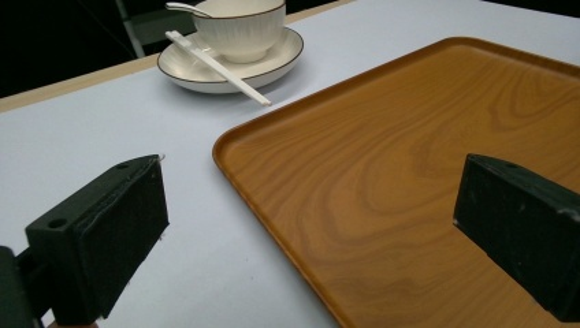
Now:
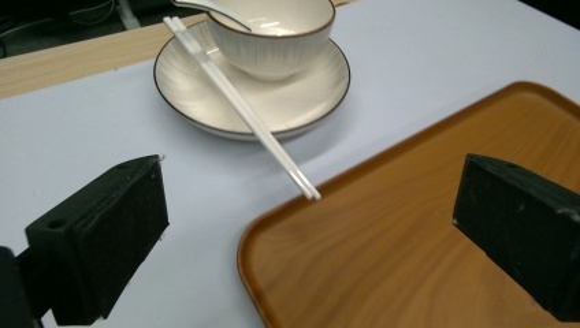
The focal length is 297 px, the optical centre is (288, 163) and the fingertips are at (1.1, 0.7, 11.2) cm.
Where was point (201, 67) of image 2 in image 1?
[192, 53]
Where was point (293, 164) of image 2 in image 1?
[258, 94]
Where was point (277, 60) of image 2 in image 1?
[243, 36]
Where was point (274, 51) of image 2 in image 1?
[239, 28]
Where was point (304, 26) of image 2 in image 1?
[260, 10]
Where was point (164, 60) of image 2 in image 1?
[166, 57]
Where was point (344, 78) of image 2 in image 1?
[298, 46]
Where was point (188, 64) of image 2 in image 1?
[185, 61]
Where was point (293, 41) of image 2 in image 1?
[251, 19]
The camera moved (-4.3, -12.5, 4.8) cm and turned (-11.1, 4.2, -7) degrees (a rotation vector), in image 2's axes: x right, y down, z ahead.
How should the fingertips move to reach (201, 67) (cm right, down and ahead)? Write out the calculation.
Same point in image 1: (192, 53)
Lens distortion: small
With the camera's turn undone = (192, 53) rotated by (11.1, -4.2, 7) degrees = (176, -37)
Shift in y = -37 − 67 = -104 px
Pixels from centre = -37 − 163 = -200 px
Depth = (focal length × move down − pixels from centre × move ahead) ÷ shift = (297 × (-12.5) − (-200) × 4.8) ÷ (-104) = (-3712.5 − (-960)) ÷ (-104) = -2752.5 ÷ (-104) = 26.5 cm
Right of the camera = (x − centre x) × depth ÷ focal length = (201 − 288) × 26.5 ÷ 297 = -7.8 cm
Down from the camera = (y − centre y) × depth ÷ focal length = (67 − 163) × 26.5 ÷ 297 = -8.6 cm
From the fingertips = (right, down, depth) − fingertips = (-7.8, -8.6, 26.5) − (1.1, 0.7, 11.2) = (-8.9, -9.3, 15.3) cm
If I closed now, would that point be between the fingertips? no
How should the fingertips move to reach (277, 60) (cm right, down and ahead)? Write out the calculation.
Same point in image 1: (243, 36)
Lens distortion: small
With the camera's turn undone = (243, 36) rotated by (11.1, -4.2, 7) degrees = (236, -48)
Shift in y = -48 − 60 = -108 px
Pixels from centre = -48 − 163 = -211 px
Depth = (focal length × move down − pixels from centre × move ahead) ÷ shift = (297 × (-12.5) − (-211) × 4.8) ÷ (-108) = (-3712.5 − (-1012.8)) ÷ (-108) = -2699.7 ÷ (-108) = 25.0 cm
Right of the camera = (x − centre x) × depth ÷ focal length = (277 − 288) × 25.0 ÷ 297 = -0.9 cm
Down from the camera = (y − centre y) × depth ÷ focal length = (60 − 163) × 25.0 ÷ 297 = -8.7 cm
From the fingertips = (right, down, depth) − fingertips = (-0.9, -8.7, 25.0) − (1.1, 0.7, 11.2) = (-2.0, -9.4, 13.8) cm
If I closed now, would that point be between the fingertips? no
